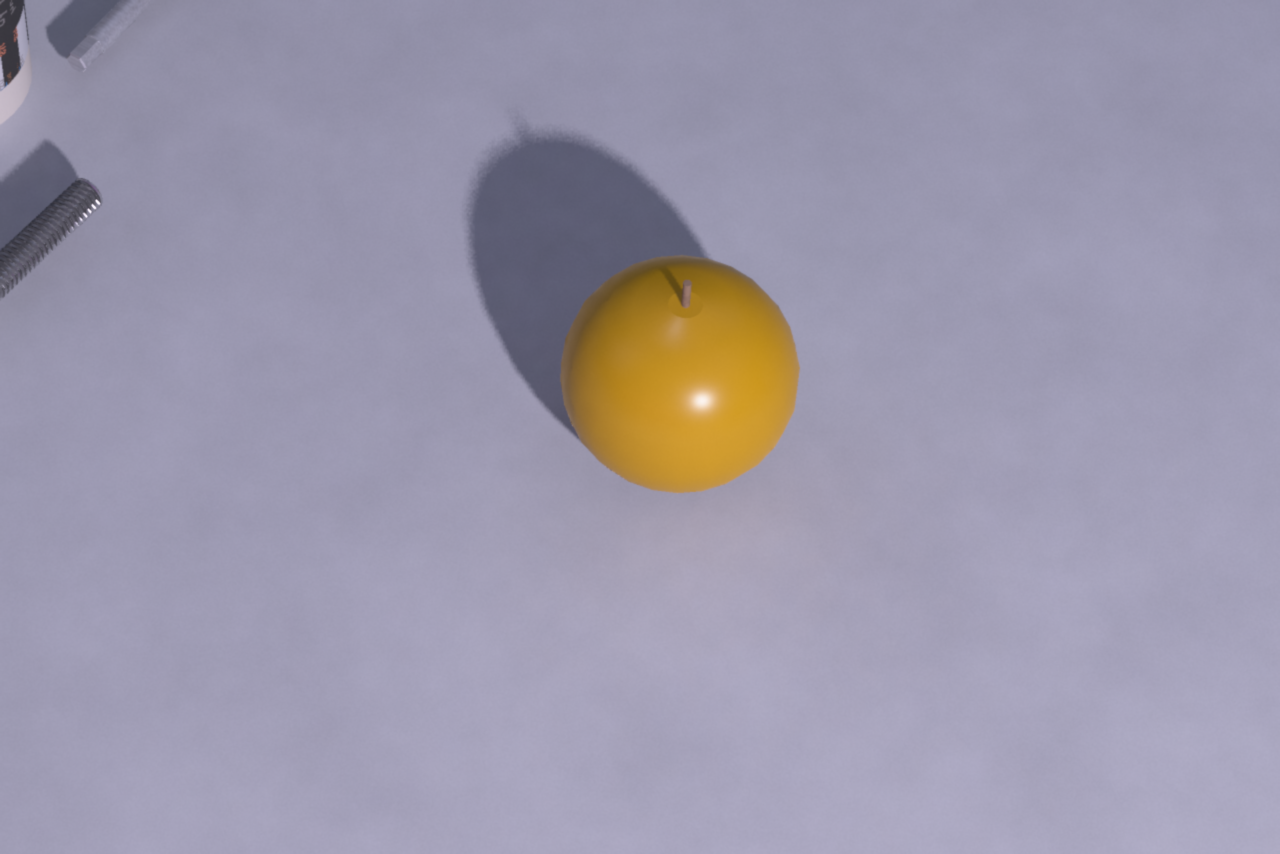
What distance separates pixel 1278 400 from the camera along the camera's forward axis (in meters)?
1.259

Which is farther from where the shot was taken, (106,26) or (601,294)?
(106,26)

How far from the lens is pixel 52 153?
130.0cm

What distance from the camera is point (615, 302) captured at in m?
1.192

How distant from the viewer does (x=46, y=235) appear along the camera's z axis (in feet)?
4.119

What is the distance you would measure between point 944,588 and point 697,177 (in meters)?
0.180

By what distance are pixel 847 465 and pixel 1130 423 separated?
0.093 metres

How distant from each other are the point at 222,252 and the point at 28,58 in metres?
0.100

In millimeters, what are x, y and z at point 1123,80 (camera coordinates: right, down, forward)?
(164, -118, 1340)

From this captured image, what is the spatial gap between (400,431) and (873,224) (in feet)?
0.579

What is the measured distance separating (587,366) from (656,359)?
0.024 metres

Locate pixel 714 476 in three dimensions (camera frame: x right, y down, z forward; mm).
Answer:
(23, 15, 1196)

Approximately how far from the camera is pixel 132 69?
4.345 ft

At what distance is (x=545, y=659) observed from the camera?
118.7 cm

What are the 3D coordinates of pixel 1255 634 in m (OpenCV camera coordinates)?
(0.187, 0.063, 1.203)

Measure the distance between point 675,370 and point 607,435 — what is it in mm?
31

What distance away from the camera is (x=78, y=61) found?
4.296 ft

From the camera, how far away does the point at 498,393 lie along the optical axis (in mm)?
1248

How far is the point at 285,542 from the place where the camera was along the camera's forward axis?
47.60 inches
